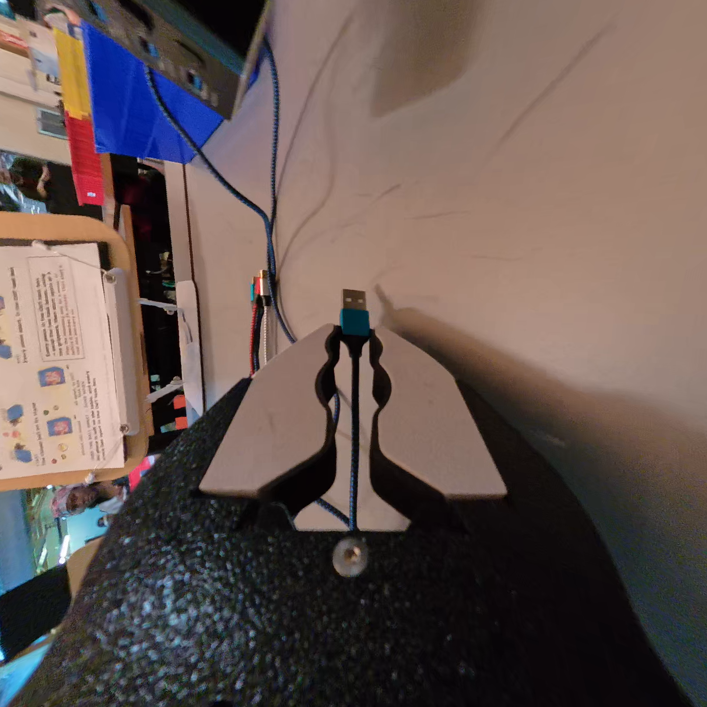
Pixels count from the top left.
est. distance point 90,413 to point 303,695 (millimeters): 475
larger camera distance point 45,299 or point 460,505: point 45,299
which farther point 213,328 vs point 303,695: point 213,328
